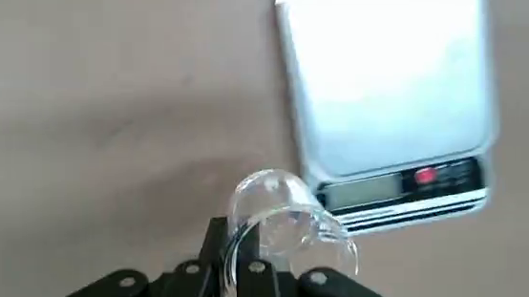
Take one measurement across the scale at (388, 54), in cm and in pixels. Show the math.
Real size ≈ 14.6 cm
Edges: (294, 109), (491, 79)
Apparent size = √((491 - 294)² + (109 - 79)²) = 199 px
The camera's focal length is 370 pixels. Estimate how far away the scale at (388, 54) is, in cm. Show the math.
Distance from the camera = focal length × real size / apparent size = 370 × 14.6 / 199 = 27.1 cm
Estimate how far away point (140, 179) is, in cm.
29.3
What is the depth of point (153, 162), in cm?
29.2
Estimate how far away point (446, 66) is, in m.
0.265
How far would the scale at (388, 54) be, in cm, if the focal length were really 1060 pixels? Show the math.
Distance from the camera = focal length × real size / apparent size = 1060 × 14.6 / 199 = 77.8 cm
